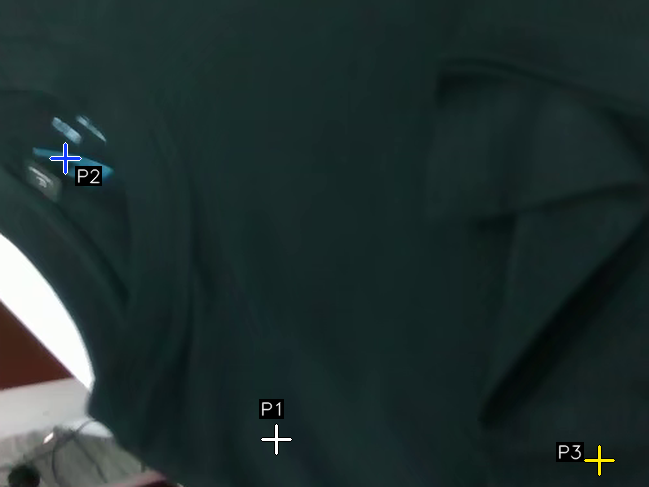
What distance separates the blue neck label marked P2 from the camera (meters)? 0.338 meters
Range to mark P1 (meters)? 0.273 meters
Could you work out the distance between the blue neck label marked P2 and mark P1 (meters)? 0.156 meters
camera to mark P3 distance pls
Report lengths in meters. 0.219 meters
